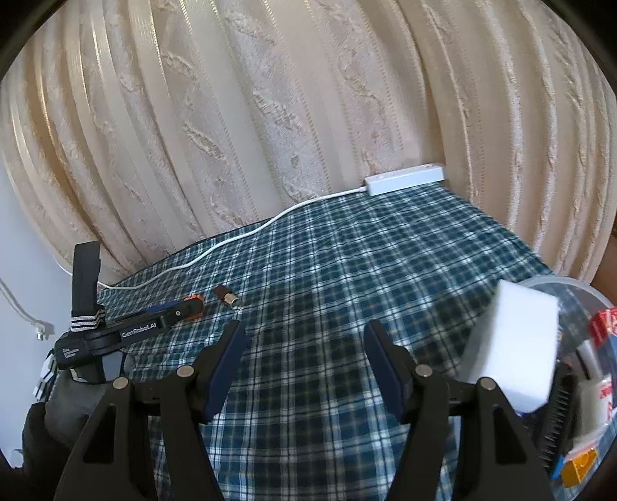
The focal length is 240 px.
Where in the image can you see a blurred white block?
[512, 347]

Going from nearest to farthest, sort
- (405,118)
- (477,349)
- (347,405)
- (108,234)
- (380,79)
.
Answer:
1. (477,349)
2. (347,405)
3. (380,79)
4. (405,118)
5. (108,234)

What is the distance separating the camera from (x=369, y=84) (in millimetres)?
344

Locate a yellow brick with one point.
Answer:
(579, 468)

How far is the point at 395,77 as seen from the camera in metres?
0.328

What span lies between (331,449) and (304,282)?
0.697ft

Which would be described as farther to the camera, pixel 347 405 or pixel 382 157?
pixel 382 157

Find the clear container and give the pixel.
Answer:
(579, 287)

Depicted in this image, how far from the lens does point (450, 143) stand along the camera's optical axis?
0.348 m

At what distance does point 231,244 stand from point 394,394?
0.472 metres

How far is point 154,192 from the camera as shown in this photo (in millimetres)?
441

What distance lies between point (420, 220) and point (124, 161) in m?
0.608

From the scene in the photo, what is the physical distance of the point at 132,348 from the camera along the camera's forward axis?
0.317 meters

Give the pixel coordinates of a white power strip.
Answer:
(405, 179)

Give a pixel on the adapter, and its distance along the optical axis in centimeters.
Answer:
(227, 297), 31.9 centimeters

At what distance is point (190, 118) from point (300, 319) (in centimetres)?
42.3

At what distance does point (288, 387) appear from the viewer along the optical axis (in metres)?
0.203

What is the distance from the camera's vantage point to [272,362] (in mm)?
231

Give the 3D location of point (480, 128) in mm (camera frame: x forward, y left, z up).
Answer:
(330, -369, 281)

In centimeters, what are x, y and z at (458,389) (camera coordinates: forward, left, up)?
(6.3, -5.6, -4.6)

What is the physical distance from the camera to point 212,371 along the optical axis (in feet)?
0.249

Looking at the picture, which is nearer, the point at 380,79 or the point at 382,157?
the point at 380,79
